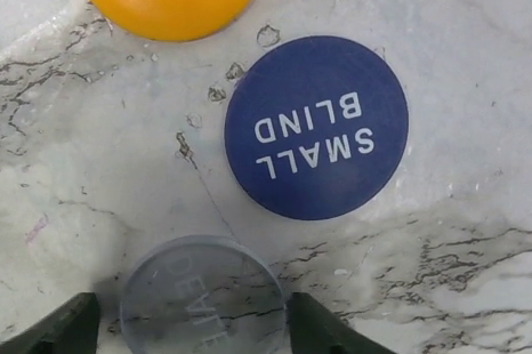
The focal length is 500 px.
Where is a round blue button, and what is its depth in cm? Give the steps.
Position in the image: (316, 121)
Edges: (225, 128), (408, 128)
Span in the image = 408 - 225 = 183 px
True span: about 4.8 cm
Distance = focal length * true span / span in the image = 500 * 4.8 / 183 = 13.1 cm
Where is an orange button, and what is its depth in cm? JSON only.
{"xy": [169, 1], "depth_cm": 11.9}
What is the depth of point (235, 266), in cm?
14.7
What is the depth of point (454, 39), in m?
0.123
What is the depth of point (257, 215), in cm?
14.2
